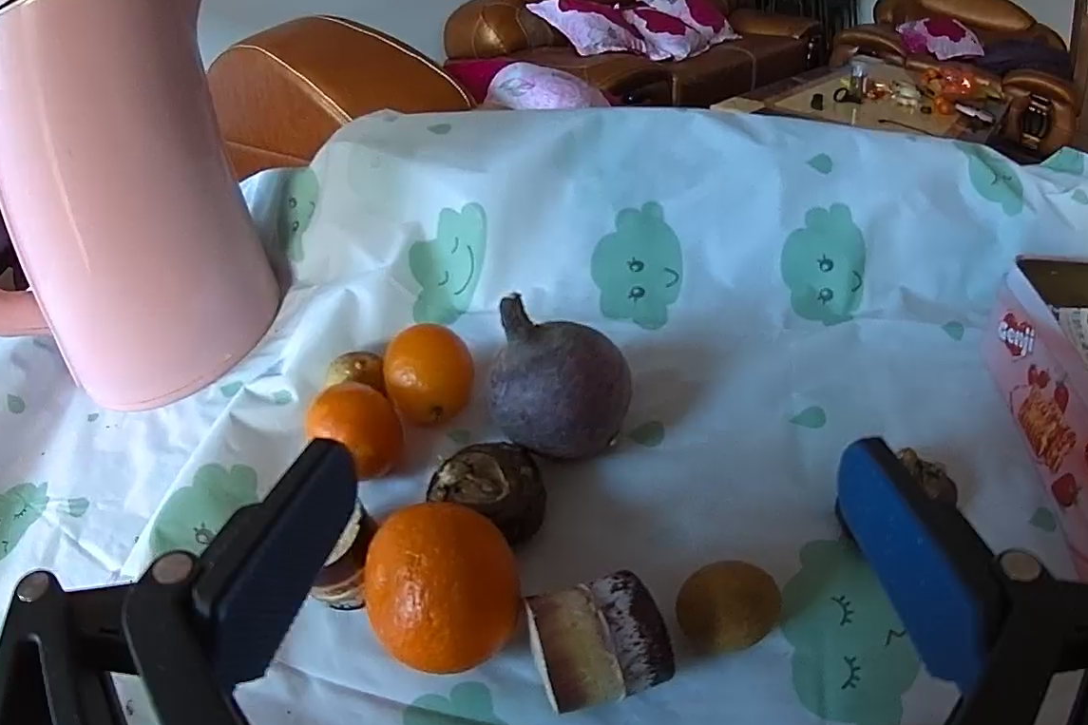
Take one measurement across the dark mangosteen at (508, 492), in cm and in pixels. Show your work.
Physical size ≈ 3.5 cm
Edges: (444, 459), (546, 512)
Size in pixels = √((546 − 444)² + (512 − 459)²) = 115 px
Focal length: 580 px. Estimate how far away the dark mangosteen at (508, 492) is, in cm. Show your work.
Depth = focal length × physical size ÷ size in pixels = 580 × 3.5 ÷ 115 = 17.7 cm
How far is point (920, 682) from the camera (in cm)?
11.4
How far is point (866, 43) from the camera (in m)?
3.016
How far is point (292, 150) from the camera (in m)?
1.132
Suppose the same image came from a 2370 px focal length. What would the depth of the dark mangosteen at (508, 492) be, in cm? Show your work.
Depth = focal length × physical size ÷ size in pixels = 2370 × 3.5 ÷ 115 = 72.1 cm
